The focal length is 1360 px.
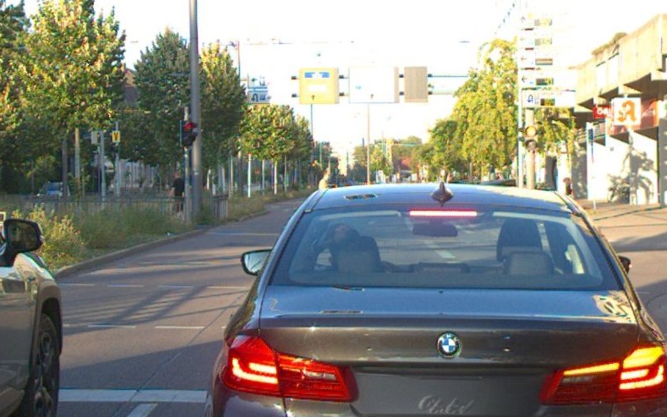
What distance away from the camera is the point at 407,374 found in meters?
4.59

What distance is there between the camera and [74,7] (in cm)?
3434

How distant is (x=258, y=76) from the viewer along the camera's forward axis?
2960 inches

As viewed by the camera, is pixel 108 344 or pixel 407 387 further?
pixel 108 344

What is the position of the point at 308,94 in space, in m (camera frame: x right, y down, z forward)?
(-1.33, -5.99, 75.09)

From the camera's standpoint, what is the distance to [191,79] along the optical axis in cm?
5138

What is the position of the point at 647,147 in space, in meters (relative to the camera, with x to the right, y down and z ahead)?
(14.36, -2.67, 62.17)

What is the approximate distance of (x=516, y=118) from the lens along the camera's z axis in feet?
165

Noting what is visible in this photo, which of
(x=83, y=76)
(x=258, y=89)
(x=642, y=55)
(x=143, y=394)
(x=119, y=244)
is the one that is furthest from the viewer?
(x=258, y=89)

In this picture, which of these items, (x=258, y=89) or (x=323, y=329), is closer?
(x=323, y=329)

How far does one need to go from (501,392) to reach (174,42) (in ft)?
159

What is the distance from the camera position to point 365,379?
459 cm

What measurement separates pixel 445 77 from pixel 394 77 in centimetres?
287

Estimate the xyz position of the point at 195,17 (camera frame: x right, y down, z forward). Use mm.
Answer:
(-4531, -5971, 44796)

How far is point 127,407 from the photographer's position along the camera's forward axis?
9.19 metres

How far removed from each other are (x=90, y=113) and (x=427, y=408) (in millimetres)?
30897

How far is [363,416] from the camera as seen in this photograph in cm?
451

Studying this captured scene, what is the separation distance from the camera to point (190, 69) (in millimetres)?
51604

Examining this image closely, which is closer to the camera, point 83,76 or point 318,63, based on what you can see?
point 83,76

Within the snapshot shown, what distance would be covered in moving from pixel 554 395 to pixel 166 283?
15.3 metres

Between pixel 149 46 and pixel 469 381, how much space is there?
158 ft

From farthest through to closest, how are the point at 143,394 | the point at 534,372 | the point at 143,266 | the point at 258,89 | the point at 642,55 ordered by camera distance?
the point at 258,89, the point at 642,55, the point at 143,266, the point at 143,394, the point at 534,372

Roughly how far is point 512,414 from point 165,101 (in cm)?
4773
